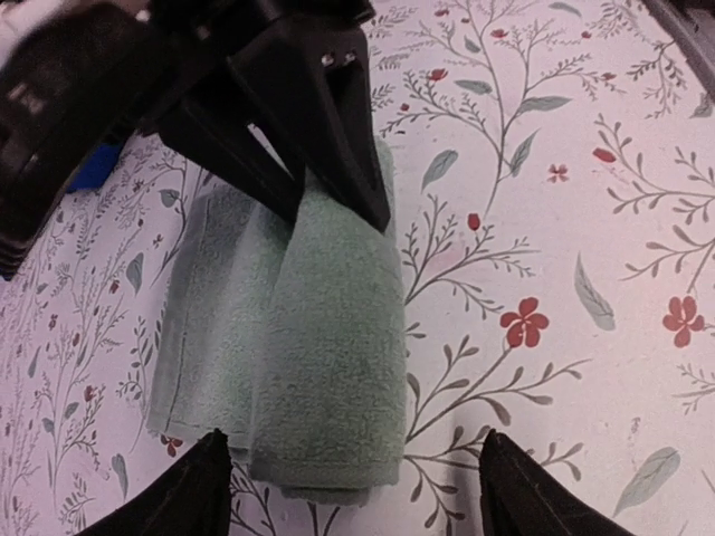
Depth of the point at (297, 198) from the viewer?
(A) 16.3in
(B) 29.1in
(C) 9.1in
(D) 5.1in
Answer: D
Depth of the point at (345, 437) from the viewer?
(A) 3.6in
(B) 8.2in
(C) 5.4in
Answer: A
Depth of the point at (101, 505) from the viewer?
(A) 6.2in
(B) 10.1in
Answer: A
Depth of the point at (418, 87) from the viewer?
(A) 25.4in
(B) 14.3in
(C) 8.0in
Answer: C
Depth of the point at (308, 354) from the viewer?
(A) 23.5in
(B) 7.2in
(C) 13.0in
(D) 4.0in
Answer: D
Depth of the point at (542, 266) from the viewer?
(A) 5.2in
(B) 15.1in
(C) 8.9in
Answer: A
